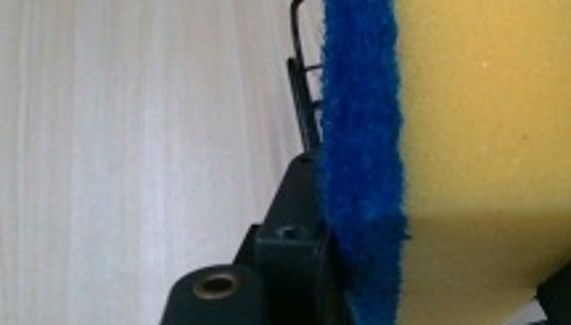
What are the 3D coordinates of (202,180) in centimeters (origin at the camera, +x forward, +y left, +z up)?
(26.8, 3.6, -0.8)

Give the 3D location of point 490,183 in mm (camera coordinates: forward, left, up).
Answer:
(58, -22, -2)

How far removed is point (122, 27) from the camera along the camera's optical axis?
310 mm

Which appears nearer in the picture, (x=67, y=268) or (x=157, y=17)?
(x=67, y=268)

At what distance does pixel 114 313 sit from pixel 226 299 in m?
0.20

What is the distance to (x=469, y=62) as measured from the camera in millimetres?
62

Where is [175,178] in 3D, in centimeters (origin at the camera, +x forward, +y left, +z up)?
(27.0, 4.8, -0.7)

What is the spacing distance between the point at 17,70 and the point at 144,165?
9.0 centimetres

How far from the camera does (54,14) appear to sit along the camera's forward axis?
0.32 m

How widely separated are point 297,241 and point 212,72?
0.741ft

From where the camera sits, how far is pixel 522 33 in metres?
0.06

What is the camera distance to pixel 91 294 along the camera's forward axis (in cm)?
25.6

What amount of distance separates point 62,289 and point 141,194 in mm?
50

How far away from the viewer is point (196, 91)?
0.943ft

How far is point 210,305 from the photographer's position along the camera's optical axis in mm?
69

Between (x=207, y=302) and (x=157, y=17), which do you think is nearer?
(x=207, y=302)

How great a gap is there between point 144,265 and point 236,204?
0.04 meters

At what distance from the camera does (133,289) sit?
0.25 metres

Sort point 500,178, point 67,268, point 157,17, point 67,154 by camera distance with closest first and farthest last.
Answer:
point 500,178, point 67,268, point 67,154, point 157,17

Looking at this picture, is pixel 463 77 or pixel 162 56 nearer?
pixel 463 77

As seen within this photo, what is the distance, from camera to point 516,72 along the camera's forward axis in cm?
6.1

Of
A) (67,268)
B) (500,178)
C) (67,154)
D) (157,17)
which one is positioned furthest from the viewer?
(157,17)

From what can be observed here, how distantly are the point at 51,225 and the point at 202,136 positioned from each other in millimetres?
75
